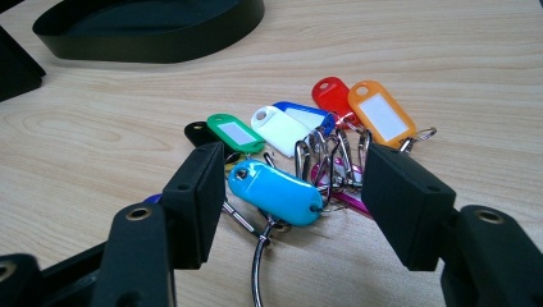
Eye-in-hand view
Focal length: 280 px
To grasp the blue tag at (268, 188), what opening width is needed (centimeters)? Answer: 2.1 centimeters
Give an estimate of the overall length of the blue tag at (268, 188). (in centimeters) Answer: 4.8 centimeters
